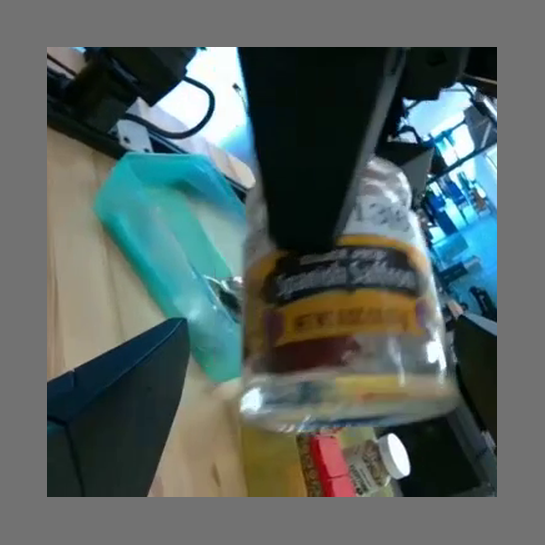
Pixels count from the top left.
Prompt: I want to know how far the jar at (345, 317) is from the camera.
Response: Looks like 7.2 cm.

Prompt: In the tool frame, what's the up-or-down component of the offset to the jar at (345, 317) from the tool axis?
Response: Move 2.3 cm up.

